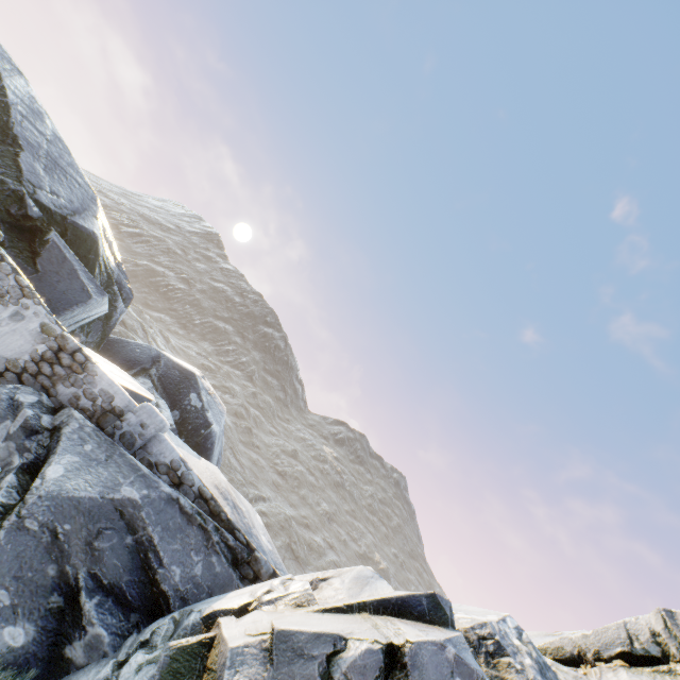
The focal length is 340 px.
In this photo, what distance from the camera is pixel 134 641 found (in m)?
4.88

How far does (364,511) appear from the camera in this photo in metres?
76.0

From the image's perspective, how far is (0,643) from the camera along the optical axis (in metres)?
4.36

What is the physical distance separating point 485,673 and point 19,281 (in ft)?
37.4

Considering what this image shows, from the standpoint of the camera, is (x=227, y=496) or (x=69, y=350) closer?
(x=69, y=350)

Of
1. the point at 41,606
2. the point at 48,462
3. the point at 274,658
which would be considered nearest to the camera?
the point at 274,658

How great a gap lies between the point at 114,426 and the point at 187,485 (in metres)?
1.95

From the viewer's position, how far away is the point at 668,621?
17.7 feet

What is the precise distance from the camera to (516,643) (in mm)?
5113

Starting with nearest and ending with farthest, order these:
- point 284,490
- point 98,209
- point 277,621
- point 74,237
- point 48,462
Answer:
point 277,621 → point 48,462 → point 74,237 → point 98,209 → point 284,490

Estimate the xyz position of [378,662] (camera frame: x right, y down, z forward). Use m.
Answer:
(0.43, 3.54, 3.73)

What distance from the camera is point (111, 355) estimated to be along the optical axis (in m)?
16.4

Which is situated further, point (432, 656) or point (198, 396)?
point (198, 396)

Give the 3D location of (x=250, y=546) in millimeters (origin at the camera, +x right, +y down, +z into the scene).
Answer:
(-1862, 4286, 7051)

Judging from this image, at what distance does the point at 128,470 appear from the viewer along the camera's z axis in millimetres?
6141

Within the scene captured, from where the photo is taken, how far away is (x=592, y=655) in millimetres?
5695

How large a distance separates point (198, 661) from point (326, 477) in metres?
71.0

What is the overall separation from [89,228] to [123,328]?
21.6 metres

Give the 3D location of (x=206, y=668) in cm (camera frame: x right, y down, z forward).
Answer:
(-159, 393, 407)

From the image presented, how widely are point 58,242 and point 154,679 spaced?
38.3 feet

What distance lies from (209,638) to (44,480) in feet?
11.4

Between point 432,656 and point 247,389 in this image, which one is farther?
point 247,389

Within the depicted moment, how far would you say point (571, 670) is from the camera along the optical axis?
5195 millimetres
